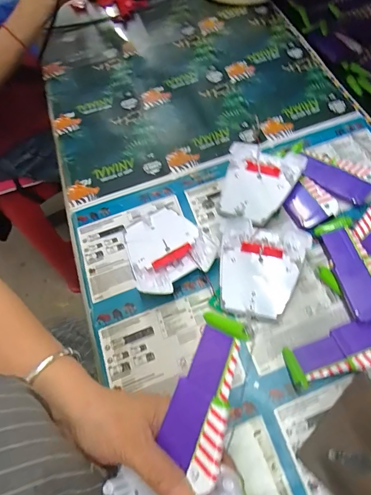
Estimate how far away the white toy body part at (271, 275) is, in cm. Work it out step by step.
Opposite edges: (274, 225), (274, 321)
Real size ≈ 10.8 cm
Size in pixels = 321 - 225 = 96 px
Focal length ≈ 350 px
Depth = focal length × real size / size in pixels = 350 × 10.8 / 96 = 39.4 cm
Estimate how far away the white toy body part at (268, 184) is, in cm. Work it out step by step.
Opposite edges: (269, 154), (252, 224)
Real size ≈ 9.4 cm
Size in pixels = √((269 - 252)² + (224 - 154)²) = 72 px
Depth = focal length × real size / size in pixels = 350 × 9.4 / 72 = 45.7 cm
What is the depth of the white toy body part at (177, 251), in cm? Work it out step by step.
Opposite edges: (126, 250), (218, 250)
Real size ≈ 11.1 cm
Size in pixels = 218 - 126 = 92 px
Depth = focal length × real size / size in pixels = 350 × 11.1 / 92 = 42.2 cm
